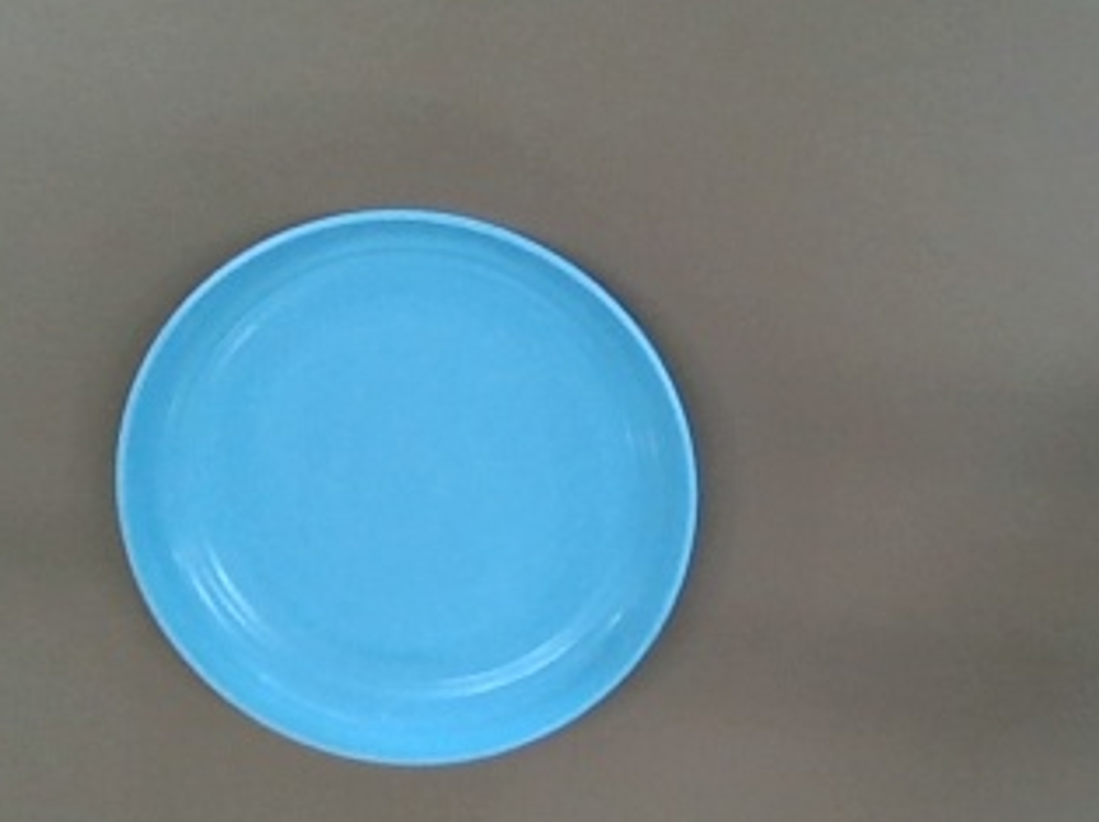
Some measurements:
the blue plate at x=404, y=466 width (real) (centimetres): 20.2
